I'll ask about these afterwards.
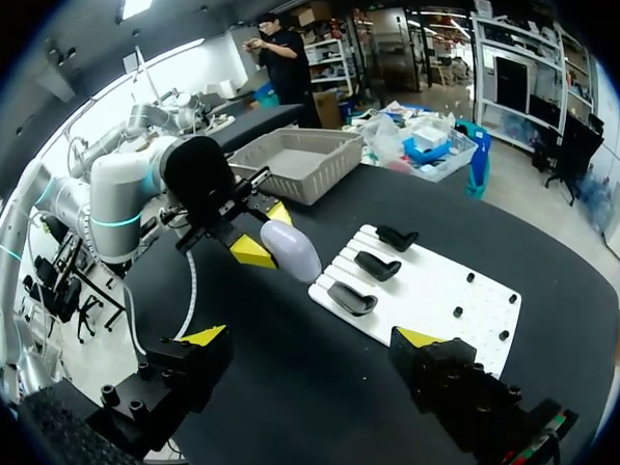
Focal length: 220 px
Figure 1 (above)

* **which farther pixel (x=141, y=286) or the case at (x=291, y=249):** Pixel (x=141, y=286)
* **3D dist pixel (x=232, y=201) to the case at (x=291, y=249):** 0.109 meters
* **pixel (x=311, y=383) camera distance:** 0.223 meters
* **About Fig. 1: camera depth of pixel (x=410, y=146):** 0.704 meters
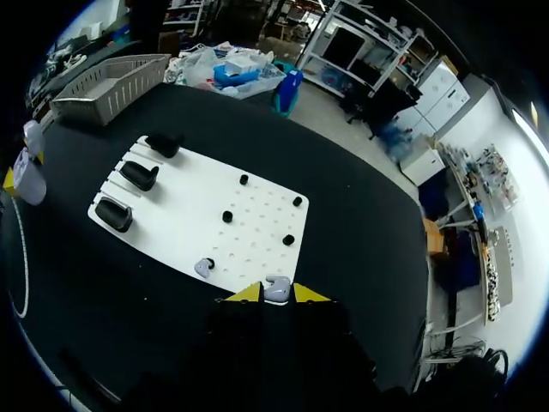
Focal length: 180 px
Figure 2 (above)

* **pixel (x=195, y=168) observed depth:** 0.229 meters
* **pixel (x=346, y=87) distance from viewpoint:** 2.221 meters
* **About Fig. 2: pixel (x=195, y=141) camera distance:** 0.259 meters
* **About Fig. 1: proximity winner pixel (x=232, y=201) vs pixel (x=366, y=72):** Pixel (x=232, y=201)
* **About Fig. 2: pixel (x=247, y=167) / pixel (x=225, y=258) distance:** 0.143 meters
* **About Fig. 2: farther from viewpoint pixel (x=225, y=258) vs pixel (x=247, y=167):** Pixel (x=247, y=167)
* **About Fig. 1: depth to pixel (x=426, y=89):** 3.799 meters
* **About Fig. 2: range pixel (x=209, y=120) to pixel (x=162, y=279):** 0.280 meters
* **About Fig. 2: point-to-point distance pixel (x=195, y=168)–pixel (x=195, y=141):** 0.067 meters
